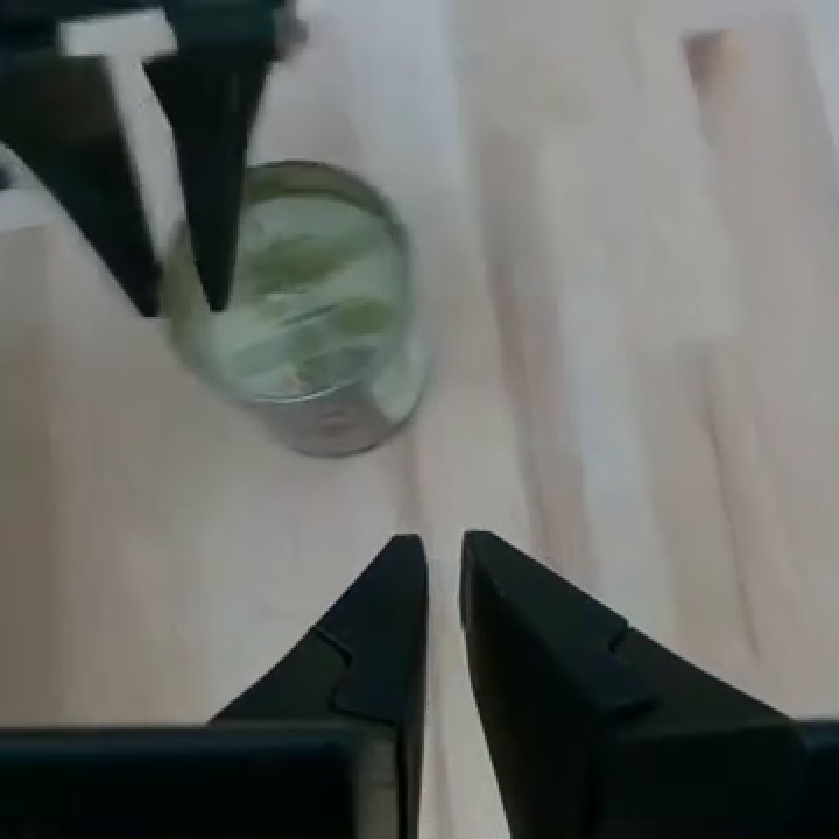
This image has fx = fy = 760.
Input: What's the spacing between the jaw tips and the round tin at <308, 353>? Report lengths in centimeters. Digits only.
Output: 11.3
